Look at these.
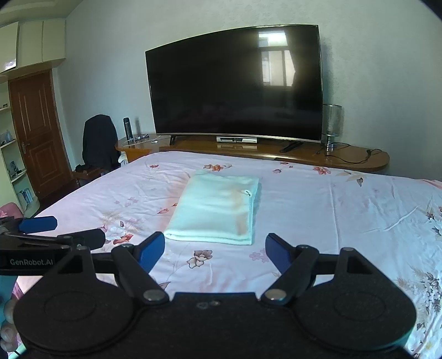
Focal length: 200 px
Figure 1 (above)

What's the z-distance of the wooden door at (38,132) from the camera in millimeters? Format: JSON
{"result_mm": 1860}
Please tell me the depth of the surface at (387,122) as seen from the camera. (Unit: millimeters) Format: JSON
{"result_mm": 869}
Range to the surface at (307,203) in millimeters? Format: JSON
{"result_mm": 466}
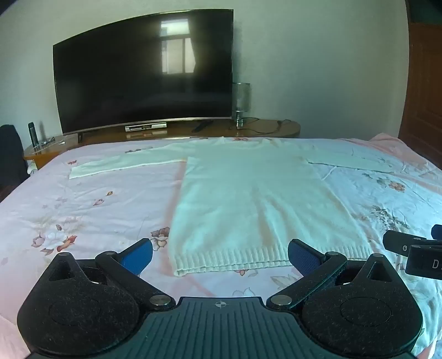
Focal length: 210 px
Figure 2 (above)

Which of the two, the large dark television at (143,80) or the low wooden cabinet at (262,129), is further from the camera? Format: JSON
{"result": "low wooden cabinet"}
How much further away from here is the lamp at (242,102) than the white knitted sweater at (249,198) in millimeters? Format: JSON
{"result_mm": 739}
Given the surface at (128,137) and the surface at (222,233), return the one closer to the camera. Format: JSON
{"result": "surface at (222,233)"}
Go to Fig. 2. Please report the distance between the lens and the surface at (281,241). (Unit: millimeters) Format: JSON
{"result_mm": 321}
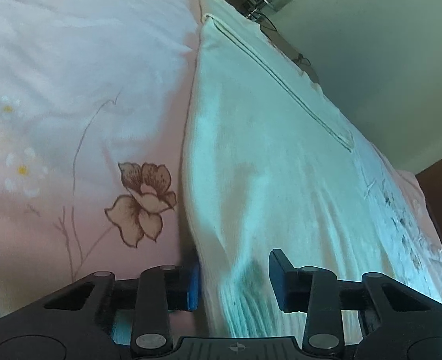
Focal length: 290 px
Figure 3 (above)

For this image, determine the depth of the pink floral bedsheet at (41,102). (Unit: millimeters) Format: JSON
{"result_mm": 117}
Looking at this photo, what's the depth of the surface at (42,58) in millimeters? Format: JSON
{"result_mm": 125}
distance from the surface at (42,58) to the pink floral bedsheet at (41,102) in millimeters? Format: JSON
{"result_mm": 30}
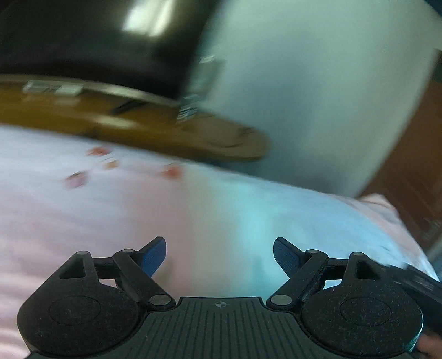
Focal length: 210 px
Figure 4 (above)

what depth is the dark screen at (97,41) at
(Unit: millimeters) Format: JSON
{"result_mm": 428}
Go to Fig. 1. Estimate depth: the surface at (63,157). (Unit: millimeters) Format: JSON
{"result_mm": 2238}
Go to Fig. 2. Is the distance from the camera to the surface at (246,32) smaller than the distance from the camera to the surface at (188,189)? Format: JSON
{"result": false}
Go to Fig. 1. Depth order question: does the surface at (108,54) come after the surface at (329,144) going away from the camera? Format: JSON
{"result": true}
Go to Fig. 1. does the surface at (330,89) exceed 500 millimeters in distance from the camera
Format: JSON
{"result": true}
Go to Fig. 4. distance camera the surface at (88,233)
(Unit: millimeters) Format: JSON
{"result_mm": 169}
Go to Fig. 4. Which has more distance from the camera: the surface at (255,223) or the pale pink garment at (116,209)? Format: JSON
{"result": "surface at (255,223)"}
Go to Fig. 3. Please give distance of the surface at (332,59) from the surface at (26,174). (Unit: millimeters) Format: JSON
{"result_mm": 1352}
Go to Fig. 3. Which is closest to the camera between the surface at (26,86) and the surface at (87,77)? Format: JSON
{"result": "surface at (26,86)"}
